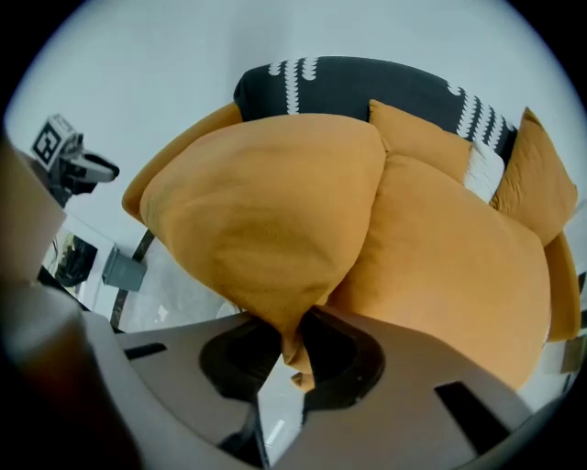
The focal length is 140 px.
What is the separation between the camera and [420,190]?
0.142m

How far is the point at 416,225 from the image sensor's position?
12.6 cm

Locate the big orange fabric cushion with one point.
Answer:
[267,220]

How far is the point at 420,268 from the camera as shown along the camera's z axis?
0.107 m

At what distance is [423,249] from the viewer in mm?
113

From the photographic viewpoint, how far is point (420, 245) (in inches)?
4.57
